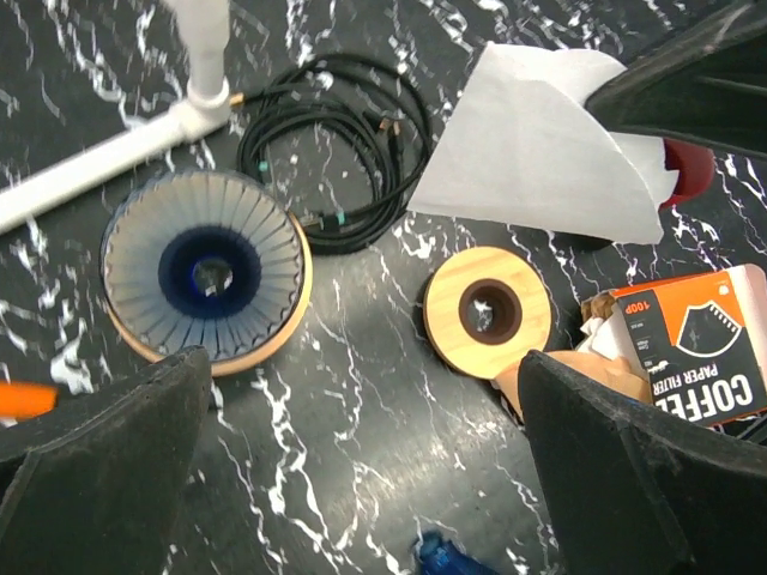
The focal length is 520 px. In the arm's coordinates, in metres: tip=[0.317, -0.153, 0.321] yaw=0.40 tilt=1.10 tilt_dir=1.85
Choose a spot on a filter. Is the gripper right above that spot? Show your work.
Filter: at (205, 252)
Spot straight below the gripper: (284, 387)
Gap right in the picture: about -0.060 m
Gap up in the picture: about 0.076 m
Picture right, in the arm's axes = (cos(yaw), sin(yaw)) = (cos(0.40), sin(0.40)) = (0.921, 0.389)
Picture up, in the arm's axes = (-sin(yaw), cos(yaw)) = (-0.389, 0.921)
Move = gap right * picture right + gap up * picture up = -0.060 * (0.921, 0.389) + 0.076 * (-0.389, 0.921) = (-0.085, 0.047) m
Target = tip + move = (0.317, -0.153) + (-0.085, 0.047) = (0.232, -0.106) m
Distance to move = sqrt((-0.085)^2 + 0.047^2) = 0.097 m
Lined up (within 0.02 m)? 0.097 >= 0.02, so no
